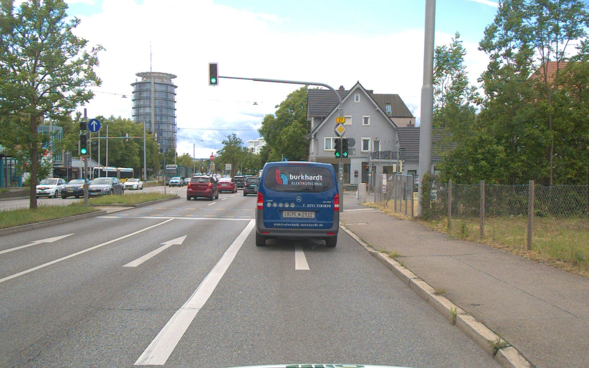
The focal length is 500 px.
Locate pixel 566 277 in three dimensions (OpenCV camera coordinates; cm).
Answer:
(382, 132, 709)

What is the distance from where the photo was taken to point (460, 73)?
15535 mm

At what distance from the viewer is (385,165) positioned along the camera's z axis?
5423 cm

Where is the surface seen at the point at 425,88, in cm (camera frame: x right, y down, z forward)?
(406, -283, 1599)

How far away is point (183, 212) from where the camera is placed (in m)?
21.3

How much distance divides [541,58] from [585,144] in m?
2.92

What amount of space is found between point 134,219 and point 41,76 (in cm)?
571

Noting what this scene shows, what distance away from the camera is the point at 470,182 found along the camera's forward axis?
52.0 feet

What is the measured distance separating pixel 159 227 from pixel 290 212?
6719 millimetres

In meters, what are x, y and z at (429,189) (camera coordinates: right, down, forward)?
(4.11, 0.24, 15.72)

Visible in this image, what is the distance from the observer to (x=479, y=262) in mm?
8501

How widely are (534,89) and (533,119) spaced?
951 millimetres

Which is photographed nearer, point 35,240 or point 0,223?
point 35,240

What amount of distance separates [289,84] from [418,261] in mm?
15095

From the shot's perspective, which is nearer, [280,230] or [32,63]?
[280,230]

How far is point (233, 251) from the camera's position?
10430 mm

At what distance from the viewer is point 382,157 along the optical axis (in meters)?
58.5

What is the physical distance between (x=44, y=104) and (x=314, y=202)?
418 inches

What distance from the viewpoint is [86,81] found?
1690 cm

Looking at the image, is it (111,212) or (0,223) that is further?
(111,212)

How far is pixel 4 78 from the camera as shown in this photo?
15098 millimetres

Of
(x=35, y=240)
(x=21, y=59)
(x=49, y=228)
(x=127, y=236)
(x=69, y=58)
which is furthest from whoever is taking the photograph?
(x=69, y=58)

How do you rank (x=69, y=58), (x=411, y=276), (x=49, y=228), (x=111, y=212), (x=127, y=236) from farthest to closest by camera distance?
(x=111, y=212) → (x=69, y=58) → (x=49, y=228) → (x=127, y=236) → (x=411, y=276)
